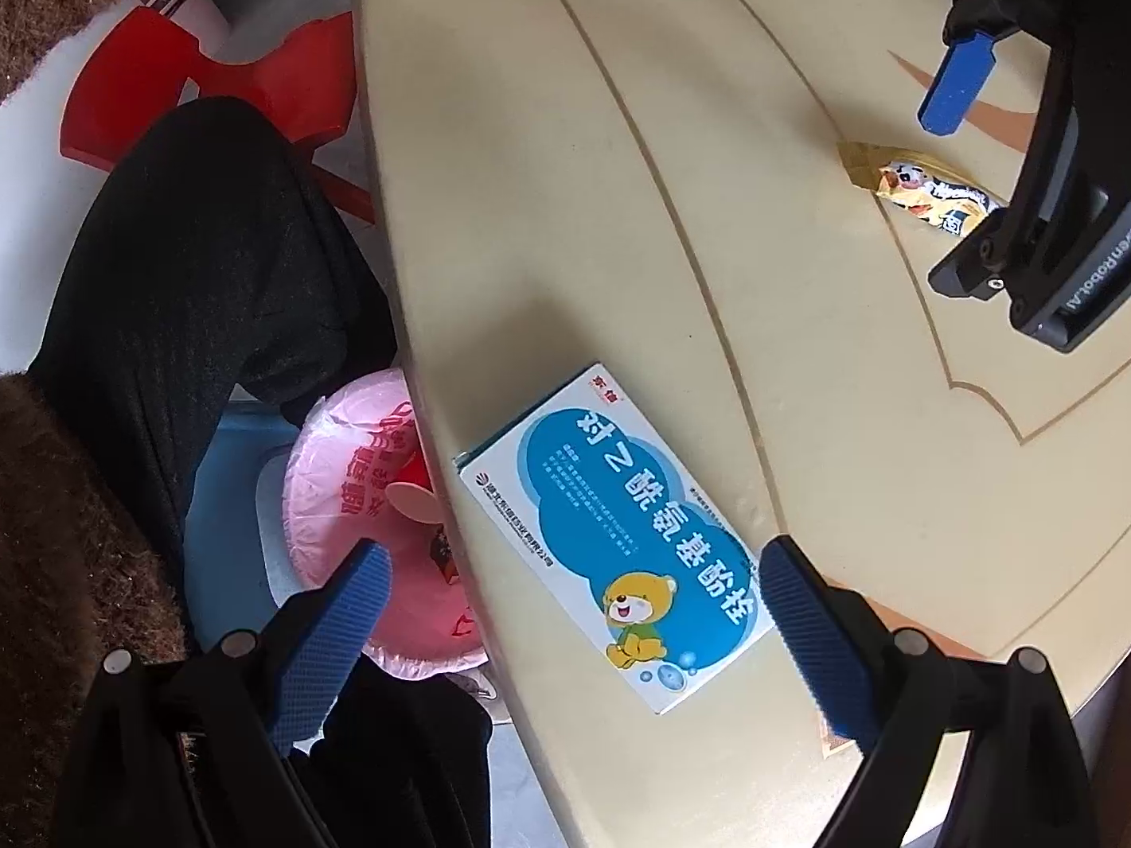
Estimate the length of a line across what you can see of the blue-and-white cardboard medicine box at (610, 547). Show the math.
True size ≈ 6.0 cm
Opposite edges: (551, 595), (695, 480)
Size in the image = √((695 - 551)² + (595 - 480)²) = 184 px
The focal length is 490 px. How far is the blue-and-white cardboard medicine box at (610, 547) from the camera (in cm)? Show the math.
Depth = focal length × true size / size in the image = 490 × 6.0 / 184 = 16.0 cm
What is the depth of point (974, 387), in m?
0.167
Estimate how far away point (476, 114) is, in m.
0.198
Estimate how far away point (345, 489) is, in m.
0.458
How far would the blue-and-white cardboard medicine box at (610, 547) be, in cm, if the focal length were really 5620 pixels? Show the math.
Depth = focal length × true size / size in the image = 5620 × 6.0 / 184 = 183.3 cm
